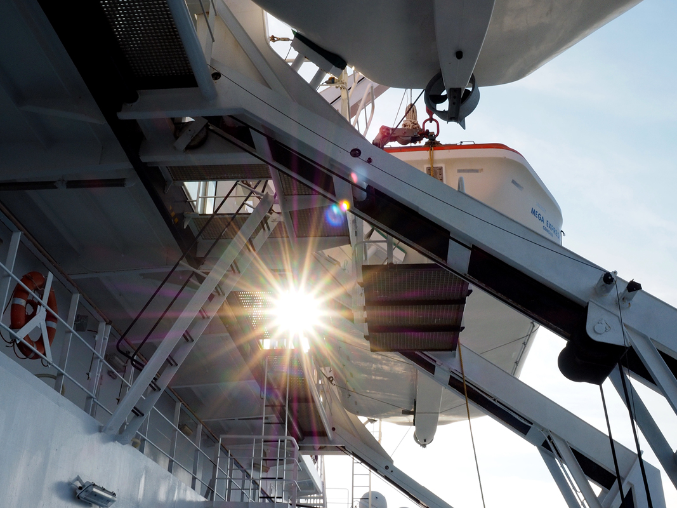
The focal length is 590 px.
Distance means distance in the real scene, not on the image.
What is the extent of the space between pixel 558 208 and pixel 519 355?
2.17 metres

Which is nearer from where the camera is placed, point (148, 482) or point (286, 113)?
point (286, 113)

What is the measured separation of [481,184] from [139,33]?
4316 mm

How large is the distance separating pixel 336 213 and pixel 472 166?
2078mm

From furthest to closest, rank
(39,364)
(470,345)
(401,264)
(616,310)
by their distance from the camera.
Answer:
(470,345) → (39,364) → (401,264) → (616,310)

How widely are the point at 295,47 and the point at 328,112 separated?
61 cm

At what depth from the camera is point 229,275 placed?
19.7ft

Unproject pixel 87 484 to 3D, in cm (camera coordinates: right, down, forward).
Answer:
(-183, 168, 426)

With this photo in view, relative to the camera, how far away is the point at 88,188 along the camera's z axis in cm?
558

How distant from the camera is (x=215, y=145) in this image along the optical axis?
4.87 meters

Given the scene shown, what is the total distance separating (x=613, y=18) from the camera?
4.16 m

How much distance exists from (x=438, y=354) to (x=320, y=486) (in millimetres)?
9342

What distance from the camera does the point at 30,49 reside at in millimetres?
4368

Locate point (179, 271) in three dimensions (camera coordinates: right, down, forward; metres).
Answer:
(-1.81, 0.20, 6.64)

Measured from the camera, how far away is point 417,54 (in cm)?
425

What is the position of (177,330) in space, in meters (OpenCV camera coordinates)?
(-1.39, 0.66, 5.06)

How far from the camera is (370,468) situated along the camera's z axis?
37.7 feet

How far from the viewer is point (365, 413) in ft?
37.9

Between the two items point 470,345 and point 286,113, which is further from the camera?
point 470,345

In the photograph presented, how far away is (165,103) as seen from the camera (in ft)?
14.3

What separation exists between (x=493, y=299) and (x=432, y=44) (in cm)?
383

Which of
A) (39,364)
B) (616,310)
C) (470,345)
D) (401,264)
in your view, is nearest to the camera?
(616,310)

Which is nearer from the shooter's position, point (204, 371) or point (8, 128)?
point (8, 128)
